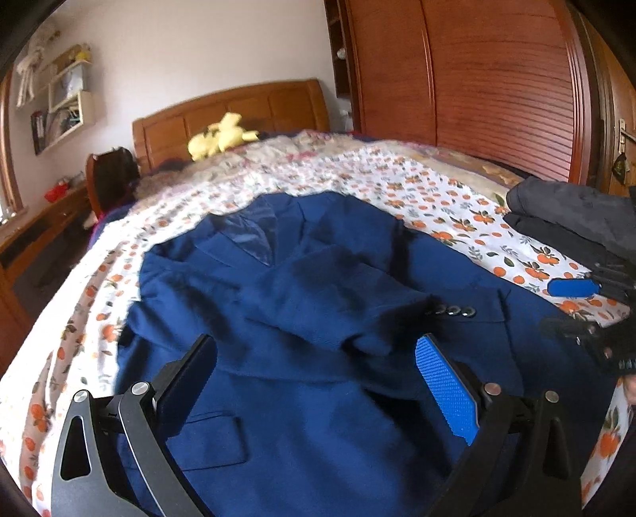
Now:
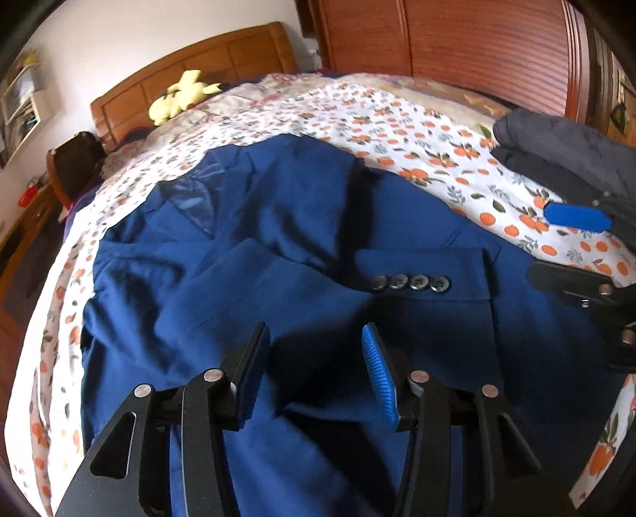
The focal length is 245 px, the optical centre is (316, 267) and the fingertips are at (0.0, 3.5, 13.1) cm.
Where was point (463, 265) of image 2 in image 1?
[484, 299]
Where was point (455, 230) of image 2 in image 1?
[476, 277]
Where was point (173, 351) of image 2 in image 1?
[243, 348]
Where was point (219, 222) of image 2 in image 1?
[277, 259]
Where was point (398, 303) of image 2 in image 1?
[440, 323]
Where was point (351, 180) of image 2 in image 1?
[396, 237]
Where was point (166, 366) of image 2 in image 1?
[240, 361]
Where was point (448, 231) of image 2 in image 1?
[471, 278]
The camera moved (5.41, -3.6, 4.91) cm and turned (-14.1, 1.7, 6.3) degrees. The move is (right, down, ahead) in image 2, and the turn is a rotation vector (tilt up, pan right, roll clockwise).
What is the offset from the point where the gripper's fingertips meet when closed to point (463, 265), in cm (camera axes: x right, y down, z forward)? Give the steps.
In image 1: (484, 299)
Lens distortion: too large to triangulate
Estimated depth ≈ 16.3 cm
Right of the camera ≈ 11.2 cm
Down from the camera ≈ -0.2 cm
From the fingertips = (right, down, depth) − fingertips = (11.2, -0.2, 16.3) − (0.0, 3.5, 13.1) = (11.2, -3.7, 3.2) cm
Between the fingers? no
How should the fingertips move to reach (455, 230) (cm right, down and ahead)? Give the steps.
In image 1: (476, 277)
Lens distortion: too large to triangulate
Estimated depth ≈ 19.9 cm
Right of the camera ≈ 12.8 cm
Down from the camera ≈ -3.5 cm
From the fingertips = (right, down, depth) − fingertips = (12.8, -3.5, 19.9) − (0.0, 3.5, 13.1) = (12.8, -7.0, 6.8) cm
Between the fingers? no
